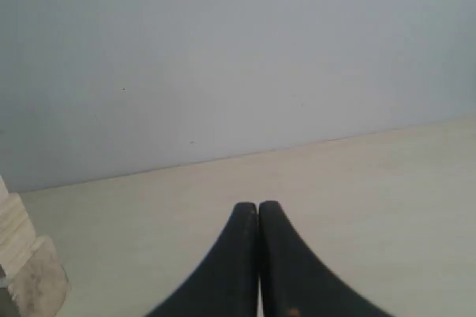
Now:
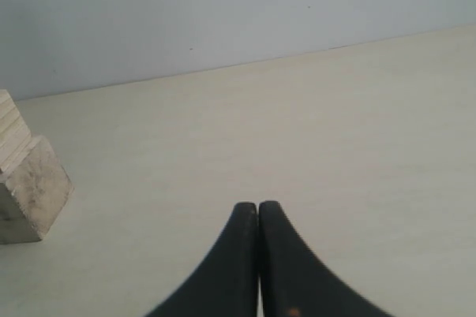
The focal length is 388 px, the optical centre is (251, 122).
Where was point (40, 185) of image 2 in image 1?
[40, 287]
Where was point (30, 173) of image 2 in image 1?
[32, 275]
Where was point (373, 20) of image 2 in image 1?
[362, 116]
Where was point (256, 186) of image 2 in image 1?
hidden
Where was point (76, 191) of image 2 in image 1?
[73, 291]
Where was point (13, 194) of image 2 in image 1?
[13, 298]
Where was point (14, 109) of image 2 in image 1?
[23, 211]
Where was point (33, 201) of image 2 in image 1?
[31, 305]
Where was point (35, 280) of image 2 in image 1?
out of view
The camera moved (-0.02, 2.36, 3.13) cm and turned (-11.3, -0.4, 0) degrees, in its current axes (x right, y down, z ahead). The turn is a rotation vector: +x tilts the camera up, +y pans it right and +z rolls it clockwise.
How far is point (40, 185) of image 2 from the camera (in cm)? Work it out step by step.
In image 1: (40, 287)
Lens distortion: small
With the camera's turn undone = (40, 287) rotated by (11.3, 0.4, 0) degrees = (56, 202)
Disparity in y = 202 - 185 = 17 px
Pixels from centre = 202 - 122 = 80 px
Depth = (focal length * move down - pixels from centre * move ahead) / disparity = (388 * 2.36 - 80 * 3.13) / 17 = (915.68 - 250.4) / 17 = 665.28 / 17 = 39.1 cm
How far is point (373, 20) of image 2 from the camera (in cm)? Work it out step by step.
In image 1: (362, 116)
Lens distortion: small
With the camera's turn undone = (362, 116) rotated by (11.3, 0.4, 0) degrees = (368, 38)
Disparity in y = 38 - 20 = 18 px
Pixels from centre = 38 - 122 = -84 px
Depth = (focal length * move down - pixels from centre * move ahead) / disparity = (388 * 2.36 - (-84) * 3.13) / 18 = (915.68 - (-262.92)) / 18 = 1178.6 / 18 = 65.5 cm
